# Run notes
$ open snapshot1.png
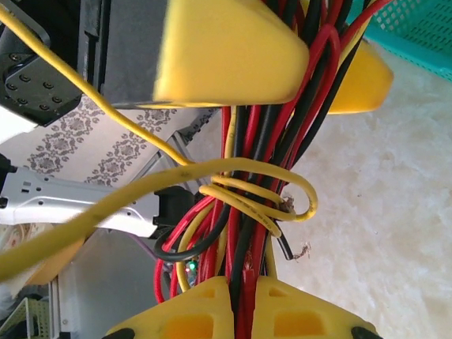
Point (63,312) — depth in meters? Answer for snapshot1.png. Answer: 0.800m
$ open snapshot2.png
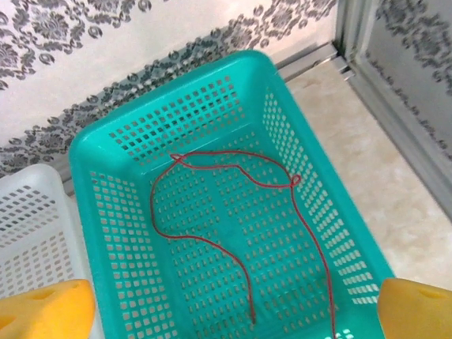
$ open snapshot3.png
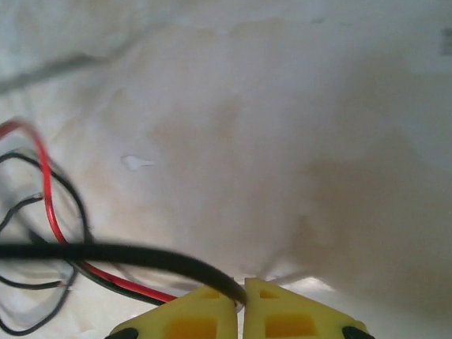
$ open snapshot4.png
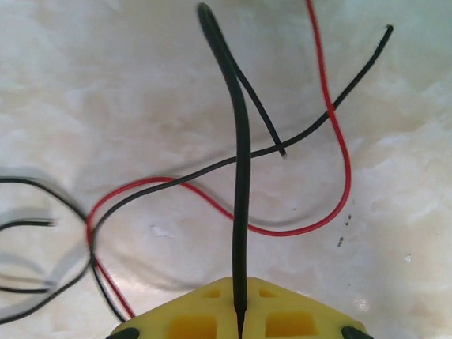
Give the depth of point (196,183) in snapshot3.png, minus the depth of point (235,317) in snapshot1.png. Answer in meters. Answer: 0.039m
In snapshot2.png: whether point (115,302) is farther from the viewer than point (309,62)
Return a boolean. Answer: false
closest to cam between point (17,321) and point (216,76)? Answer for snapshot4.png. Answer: point (216,76)
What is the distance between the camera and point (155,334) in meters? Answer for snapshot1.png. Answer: 0.061m
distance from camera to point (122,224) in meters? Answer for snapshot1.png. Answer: 0.443m
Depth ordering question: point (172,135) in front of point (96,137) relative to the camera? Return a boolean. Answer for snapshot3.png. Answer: true
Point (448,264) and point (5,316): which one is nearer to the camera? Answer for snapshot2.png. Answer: point (5,316)
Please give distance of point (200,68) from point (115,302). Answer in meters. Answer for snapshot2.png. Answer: 0.272m
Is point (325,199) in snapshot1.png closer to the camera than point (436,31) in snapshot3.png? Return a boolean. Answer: false
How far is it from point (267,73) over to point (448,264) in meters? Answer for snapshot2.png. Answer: 0.291m
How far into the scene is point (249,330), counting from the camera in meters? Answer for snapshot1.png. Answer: 0.062m
